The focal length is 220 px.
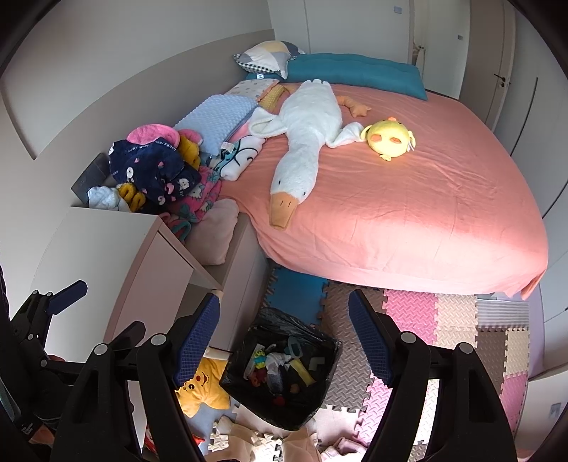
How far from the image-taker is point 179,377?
64 mm

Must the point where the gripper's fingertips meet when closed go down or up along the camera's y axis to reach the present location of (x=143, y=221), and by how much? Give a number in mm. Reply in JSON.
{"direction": "up", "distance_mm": 66}

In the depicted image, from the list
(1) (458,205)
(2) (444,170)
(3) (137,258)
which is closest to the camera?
(3) (137,258)

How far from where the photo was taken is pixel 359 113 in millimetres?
934

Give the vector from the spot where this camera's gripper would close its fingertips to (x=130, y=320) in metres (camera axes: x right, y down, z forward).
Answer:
(-0.255, 0.099, 0.149)

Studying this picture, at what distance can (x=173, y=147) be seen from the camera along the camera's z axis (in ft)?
1.72

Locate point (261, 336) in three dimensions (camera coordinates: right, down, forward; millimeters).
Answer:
(-86, 384, 795)

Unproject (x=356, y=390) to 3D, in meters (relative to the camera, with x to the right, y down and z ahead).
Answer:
(0.301, 0.630, 0.709)

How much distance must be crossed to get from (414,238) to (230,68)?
5.073ft

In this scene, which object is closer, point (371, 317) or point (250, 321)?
point (371, 317)

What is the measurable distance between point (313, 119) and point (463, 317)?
3.839 feet

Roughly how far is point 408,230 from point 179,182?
720mm

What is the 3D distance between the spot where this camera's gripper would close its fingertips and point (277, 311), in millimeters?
652

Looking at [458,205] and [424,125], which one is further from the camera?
[424,125]

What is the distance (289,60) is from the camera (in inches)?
50.12

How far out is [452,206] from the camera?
613 mm

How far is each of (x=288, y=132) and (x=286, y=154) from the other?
0.17 meters

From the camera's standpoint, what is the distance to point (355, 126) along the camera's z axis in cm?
82.3

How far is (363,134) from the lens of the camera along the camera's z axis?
2.668ft

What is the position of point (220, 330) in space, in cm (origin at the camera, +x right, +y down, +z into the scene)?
(-19.1, 27.9, 60.5)

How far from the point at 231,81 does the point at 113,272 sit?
1510 mm

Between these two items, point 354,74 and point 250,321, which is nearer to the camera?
point 250,321

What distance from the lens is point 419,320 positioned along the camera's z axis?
821 mm

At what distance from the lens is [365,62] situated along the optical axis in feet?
3.81

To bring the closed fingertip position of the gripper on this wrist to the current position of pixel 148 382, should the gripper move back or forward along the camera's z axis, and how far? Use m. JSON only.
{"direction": "back", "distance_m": 0.078}

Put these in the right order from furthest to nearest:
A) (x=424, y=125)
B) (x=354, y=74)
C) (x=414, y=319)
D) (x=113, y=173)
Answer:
(x=354, y=74) > (x=424, y=125) > (x=414, y=319) > (x=113, y=173)

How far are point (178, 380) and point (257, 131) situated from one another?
89.8 cm
